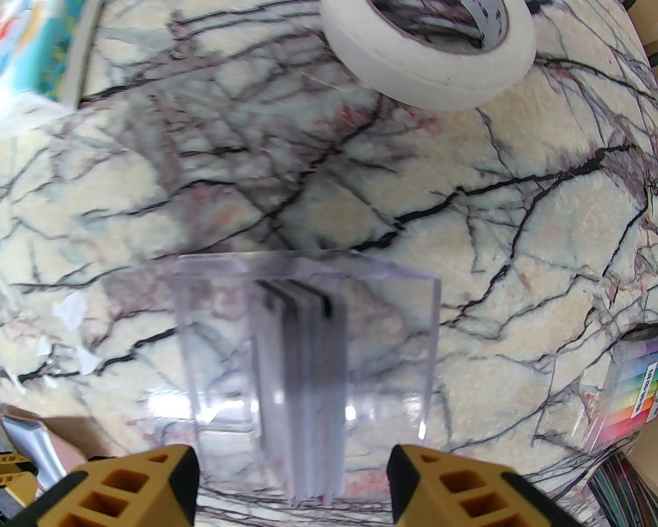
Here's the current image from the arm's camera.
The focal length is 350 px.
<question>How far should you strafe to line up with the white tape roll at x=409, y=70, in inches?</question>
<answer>Roughly 1.8 inches to the right.</answer>
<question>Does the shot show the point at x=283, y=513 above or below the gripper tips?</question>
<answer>In the shot, the point at x=283, y=513 is below the gripper tips.</answer>
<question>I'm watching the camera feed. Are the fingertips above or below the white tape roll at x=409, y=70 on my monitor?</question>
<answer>In the image, the fingertips are below the white tape roll at x=409, y=70.</answer>
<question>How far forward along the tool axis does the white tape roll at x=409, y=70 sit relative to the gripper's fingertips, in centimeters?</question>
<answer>Close to 8.9 centimeters.</answer>
